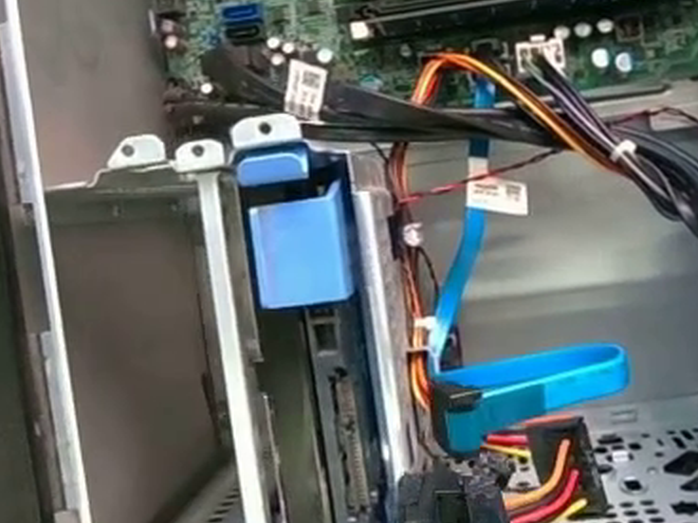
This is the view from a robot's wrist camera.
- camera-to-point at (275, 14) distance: 32.2 cm
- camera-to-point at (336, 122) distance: 26.1 cm
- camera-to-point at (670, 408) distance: 32.8 cm
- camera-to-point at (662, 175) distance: 25.1 cm
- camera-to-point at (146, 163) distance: 19.4 cm
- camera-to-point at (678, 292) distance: 32.6 cm
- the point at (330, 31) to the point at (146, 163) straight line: 15.3 cm
